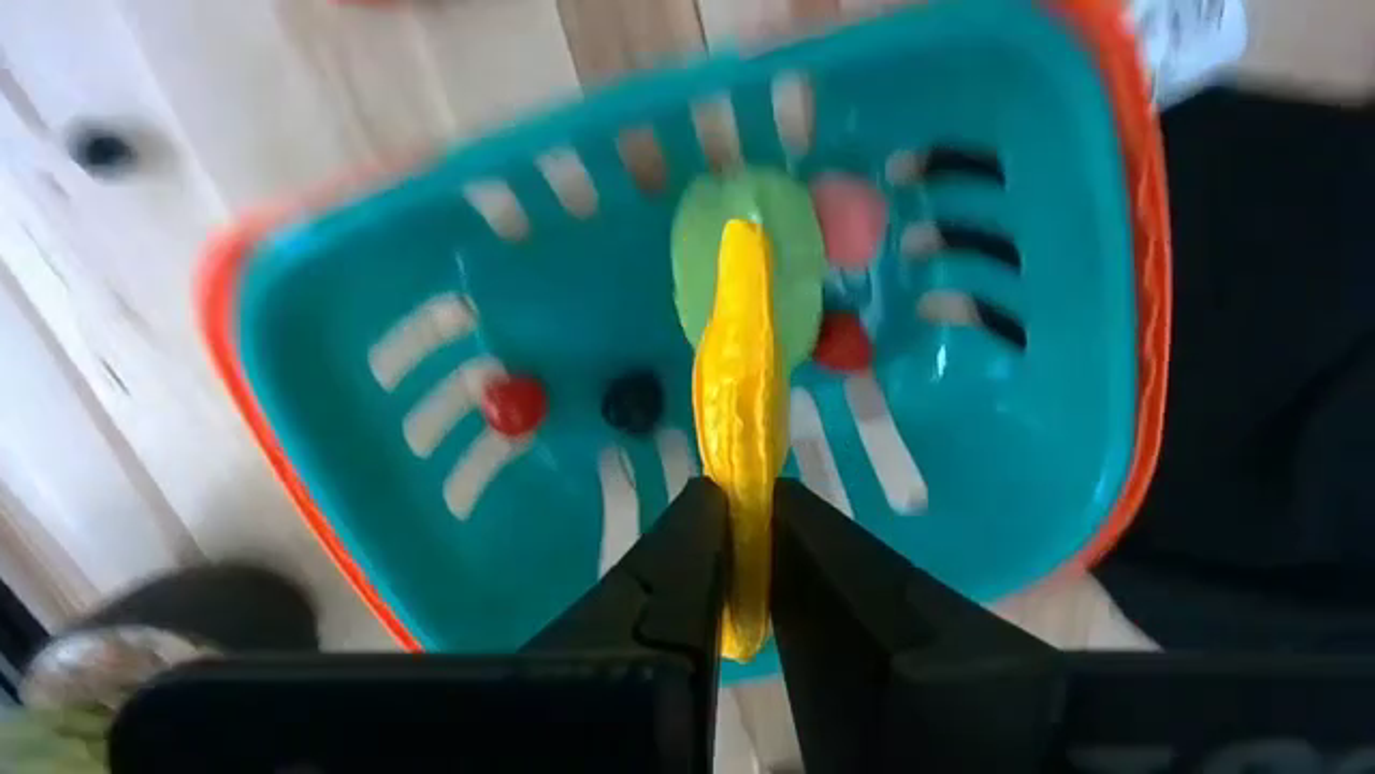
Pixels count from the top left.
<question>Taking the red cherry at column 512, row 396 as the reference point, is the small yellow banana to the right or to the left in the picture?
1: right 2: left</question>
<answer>1</answer>
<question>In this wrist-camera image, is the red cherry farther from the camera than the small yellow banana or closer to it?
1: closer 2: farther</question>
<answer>2</answer>
